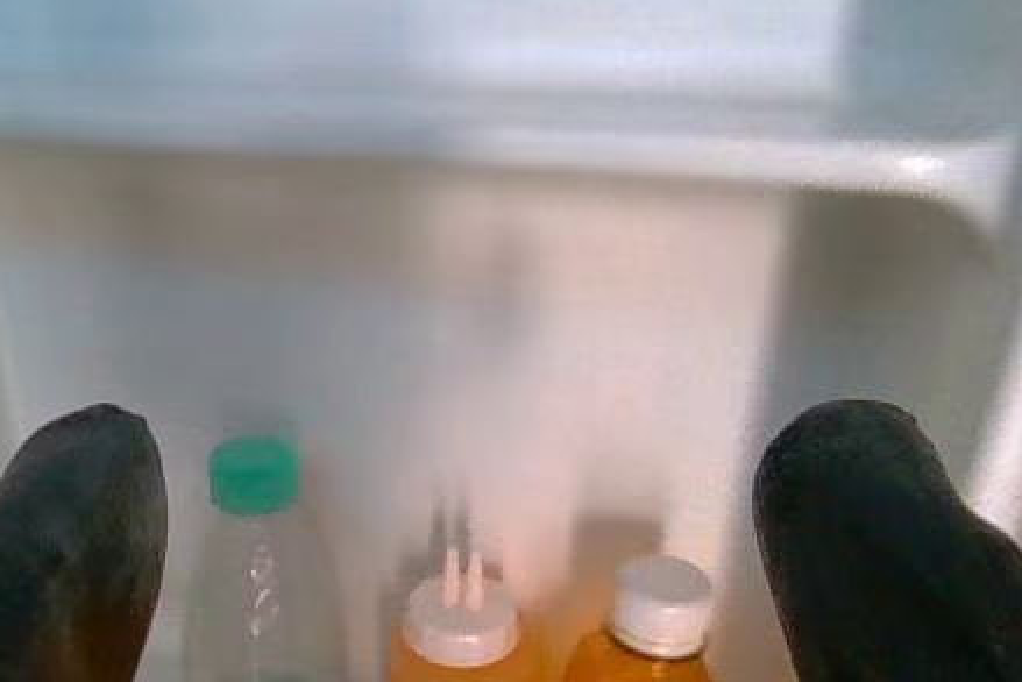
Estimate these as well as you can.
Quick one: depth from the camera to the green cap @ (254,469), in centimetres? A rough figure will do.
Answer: 29
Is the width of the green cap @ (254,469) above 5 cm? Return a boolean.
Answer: False
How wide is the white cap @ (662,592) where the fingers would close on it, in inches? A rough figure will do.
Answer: 1
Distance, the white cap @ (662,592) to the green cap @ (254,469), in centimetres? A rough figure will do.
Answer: 13
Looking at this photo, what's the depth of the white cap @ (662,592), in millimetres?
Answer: 250
